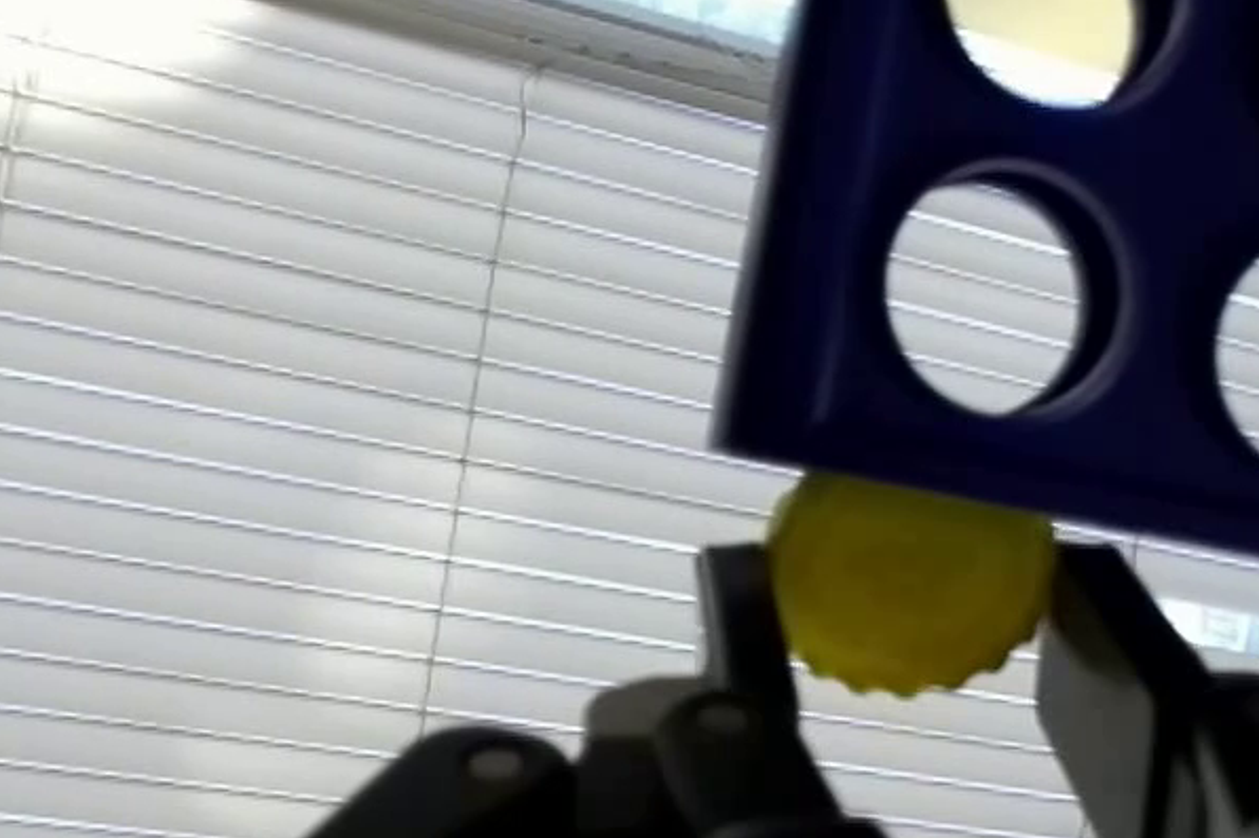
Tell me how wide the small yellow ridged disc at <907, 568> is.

2.9 centimetres

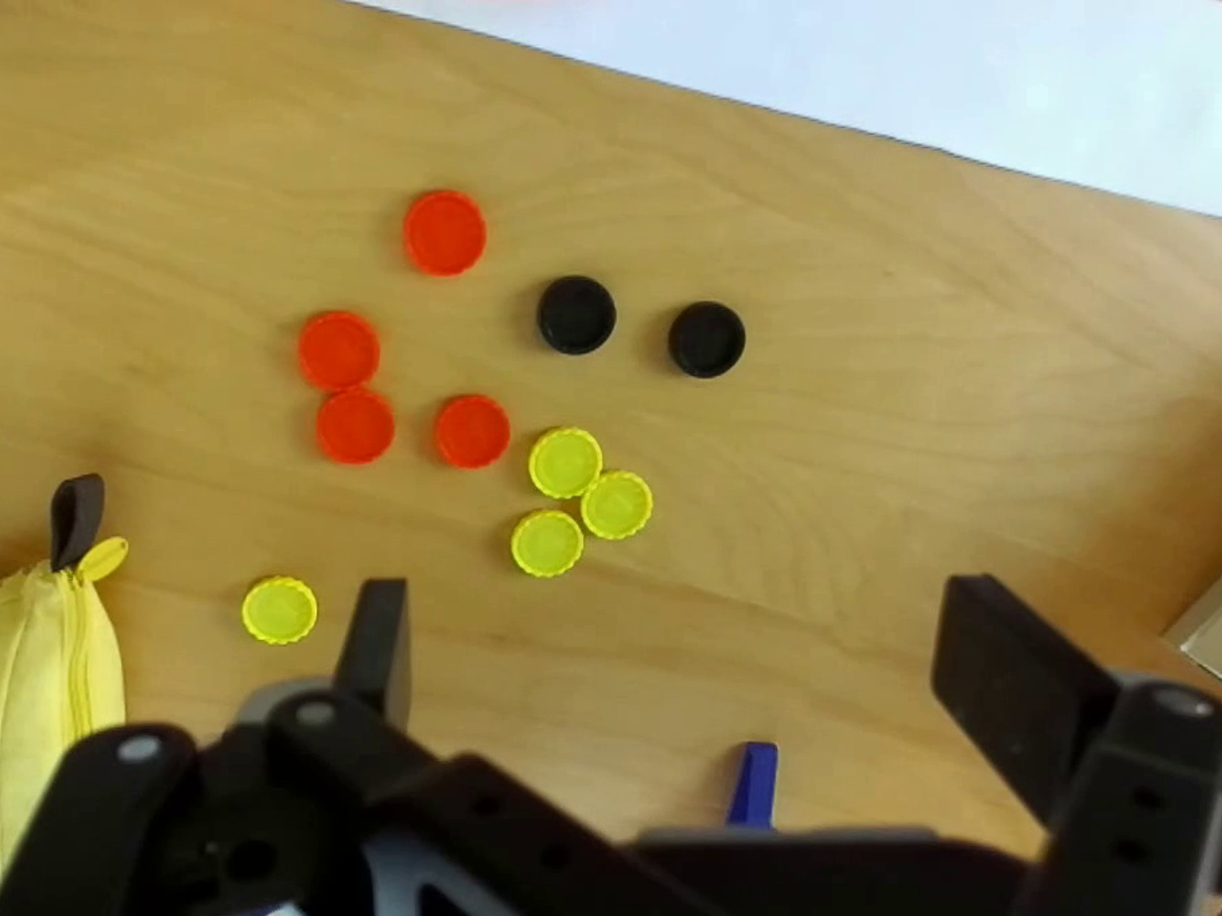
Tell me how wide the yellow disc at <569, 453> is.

3.1 centimetres

